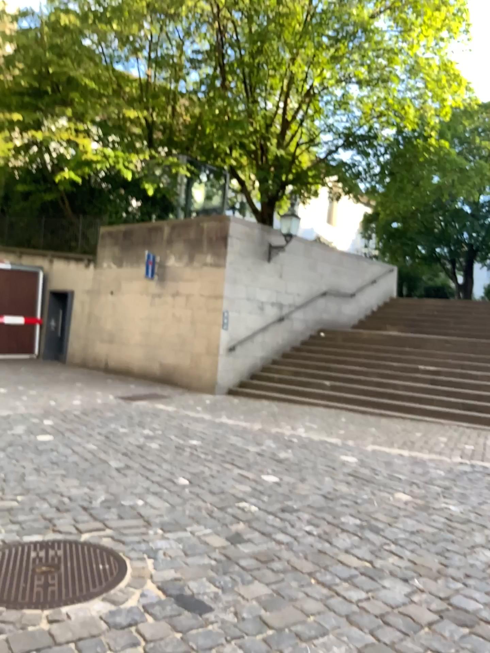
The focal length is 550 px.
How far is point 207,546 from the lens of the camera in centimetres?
327

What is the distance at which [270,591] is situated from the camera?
271 centimetres

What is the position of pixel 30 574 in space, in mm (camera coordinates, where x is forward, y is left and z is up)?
(2666, 1036, -1236)

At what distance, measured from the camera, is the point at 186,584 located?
272 cm

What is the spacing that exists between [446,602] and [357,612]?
494 mm

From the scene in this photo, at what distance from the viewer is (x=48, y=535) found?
129 inches

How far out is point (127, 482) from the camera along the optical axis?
4.47 meters

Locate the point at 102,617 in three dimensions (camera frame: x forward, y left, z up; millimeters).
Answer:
(2309, 597, -1253)

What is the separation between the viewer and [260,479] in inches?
188

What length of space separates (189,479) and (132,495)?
63 centimetres

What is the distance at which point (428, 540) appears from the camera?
3.53 meters

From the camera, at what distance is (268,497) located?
4.30 meters

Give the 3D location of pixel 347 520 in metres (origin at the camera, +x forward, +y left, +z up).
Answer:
(3.83, -0.72, -1.40)

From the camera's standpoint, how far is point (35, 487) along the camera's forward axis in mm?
4180
